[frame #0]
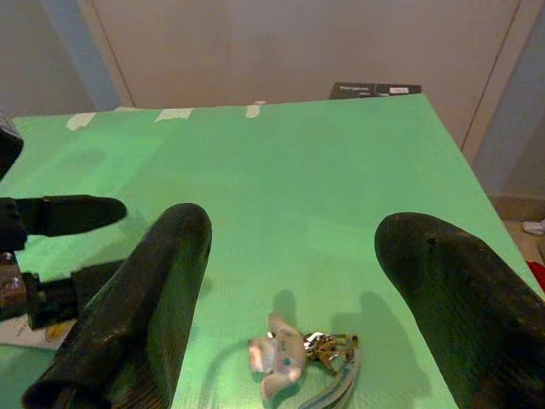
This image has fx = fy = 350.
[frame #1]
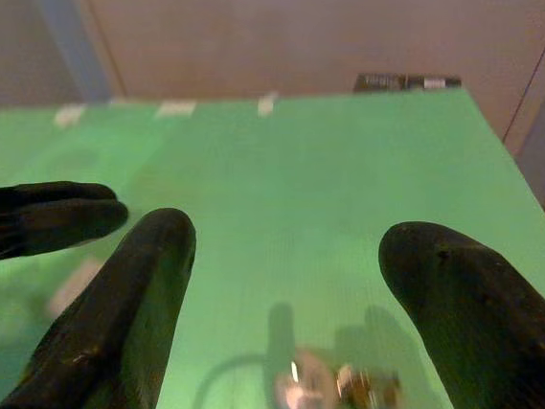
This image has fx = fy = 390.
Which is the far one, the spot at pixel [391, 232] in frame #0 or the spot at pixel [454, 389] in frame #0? The spot at pixel [391, 232] in frame #0
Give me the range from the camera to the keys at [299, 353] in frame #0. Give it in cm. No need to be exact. 21 centimetres
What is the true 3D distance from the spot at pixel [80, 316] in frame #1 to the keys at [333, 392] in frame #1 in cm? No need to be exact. 20 centimetres
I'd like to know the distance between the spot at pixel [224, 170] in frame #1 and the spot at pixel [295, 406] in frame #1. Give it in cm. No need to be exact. 25 centimetres
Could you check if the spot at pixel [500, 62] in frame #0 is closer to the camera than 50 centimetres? No
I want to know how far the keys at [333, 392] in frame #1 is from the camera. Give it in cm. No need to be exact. 22 centimetres
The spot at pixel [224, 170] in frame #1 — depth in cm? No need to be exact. 40 centimetres
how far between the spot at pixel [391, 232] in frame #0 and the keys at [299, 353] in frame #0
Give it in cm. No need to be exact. 15 centimetres
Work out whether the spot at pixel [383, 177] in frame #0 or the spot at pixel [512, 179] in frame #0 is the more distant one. The spot at pixel [512, 179] in frame #0
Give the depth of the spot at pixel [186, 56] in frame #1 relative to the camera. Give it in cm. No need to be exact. 84 centimetres
